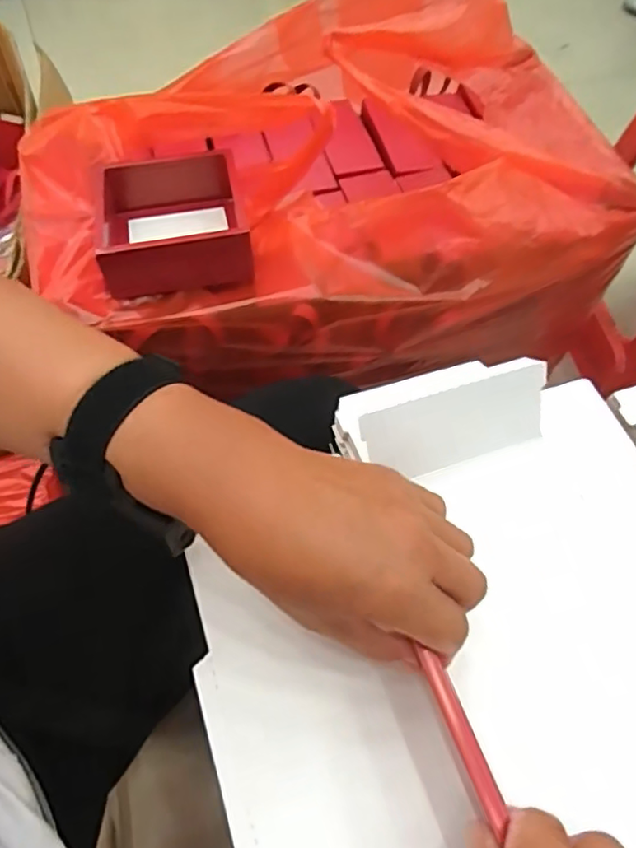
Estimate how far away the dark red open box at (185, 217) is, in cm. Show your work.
Endpoints: (96, 256), (253, 256)
Physical size ≈ 14.8 cm
Apparent size = 253 - 96 = 157 px
Focal length ≈ 590 px
Distance from the camera = focal length · physical size / apparent size = 590 · 14.8 / 157 = 55.6 cm
